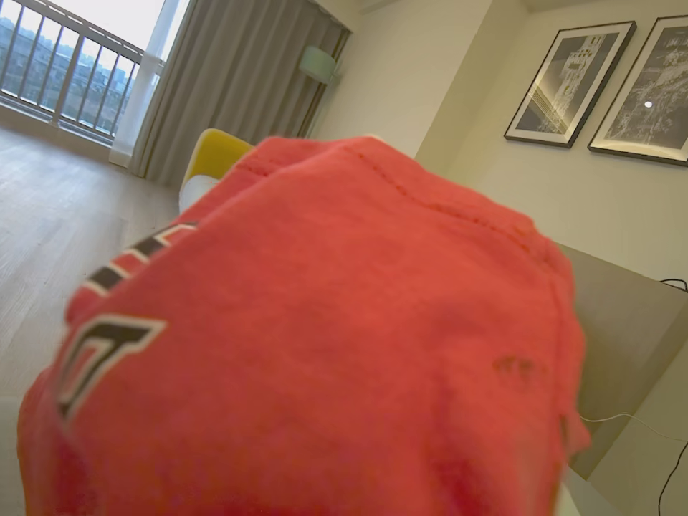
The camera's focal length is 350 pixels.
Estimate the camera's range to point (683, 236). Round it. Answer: 112 centimeters
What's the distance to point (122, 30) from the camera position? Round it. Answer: 287 centimeters
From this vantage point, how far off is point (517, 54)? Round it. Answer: 195 centimeters
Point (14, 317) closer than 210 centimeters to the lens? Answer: yes
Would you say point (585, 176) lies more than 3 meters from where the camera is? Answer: no
